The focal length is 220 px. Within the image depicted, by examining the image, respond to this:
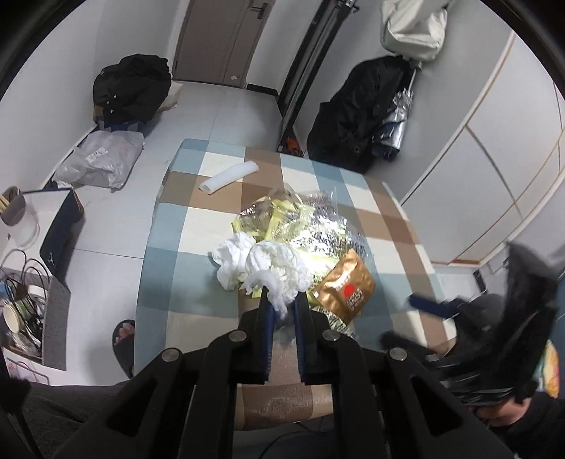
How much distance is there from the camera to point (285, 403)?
0.476ft

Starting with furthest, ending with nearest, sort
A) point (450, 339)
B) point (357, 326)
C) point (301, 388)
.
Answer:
1. point (450, 339)
2. point (357, 326)
3. point (301, 388)

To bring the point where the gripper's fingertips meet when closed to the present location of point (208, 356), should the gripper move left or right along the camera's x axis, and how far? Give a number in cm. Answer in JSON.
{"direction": "left", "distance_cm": 2.5}

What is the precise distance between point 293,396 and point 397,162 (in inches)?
23.14

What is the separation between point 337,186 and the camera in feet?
1.197

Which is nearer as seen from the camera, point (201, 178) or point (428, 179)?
point (201, 178)

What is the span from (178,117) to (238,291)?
1.422 m

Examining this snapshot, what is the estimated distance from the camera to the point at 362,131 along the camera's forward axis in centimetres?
50.8

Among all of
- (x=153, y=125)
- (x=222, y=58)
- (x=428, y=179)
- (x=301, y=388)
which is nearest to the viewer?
(x=301, y=388)

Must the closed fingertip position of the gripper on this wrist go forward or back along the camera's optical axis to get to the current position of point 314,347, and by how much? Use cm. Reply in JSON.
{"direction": "back", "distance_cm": 5.8}

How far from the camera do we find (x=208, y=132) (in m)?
1.118

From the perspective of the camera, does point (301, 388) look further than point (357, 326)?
No

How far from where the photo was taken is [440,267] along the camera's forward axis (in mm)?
971

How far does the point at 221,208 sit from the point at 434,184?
1.756ft

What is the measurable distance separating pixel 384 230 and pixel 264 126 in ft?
4.439

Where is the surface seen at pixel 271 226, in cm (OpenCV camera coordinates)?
(-1.0, -1.4, 20.8)

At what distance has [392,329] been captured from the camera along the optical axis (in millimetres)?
227

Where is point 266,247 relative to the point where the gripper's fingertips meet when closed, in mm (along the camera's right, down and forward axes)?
(-11, -30, 18)

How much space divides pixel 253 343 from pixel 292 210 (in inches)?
6.22

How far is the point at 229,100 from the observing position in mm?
1574

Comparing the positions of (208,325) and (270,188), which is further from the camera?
(270,188)

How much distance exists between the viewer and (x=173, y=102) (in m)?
1.147

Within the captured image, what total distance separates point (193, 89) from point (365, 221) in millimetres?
2085

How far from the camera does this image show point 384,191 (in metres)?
0.423

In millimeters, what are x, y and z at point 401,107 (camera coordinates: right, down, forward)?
(314, -349, 429)

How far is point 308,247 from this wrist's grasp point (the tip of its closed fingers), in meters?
0.088

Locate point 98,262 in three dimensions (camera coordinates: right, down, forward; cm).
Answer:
(-57.0, 6.9, 49.7)
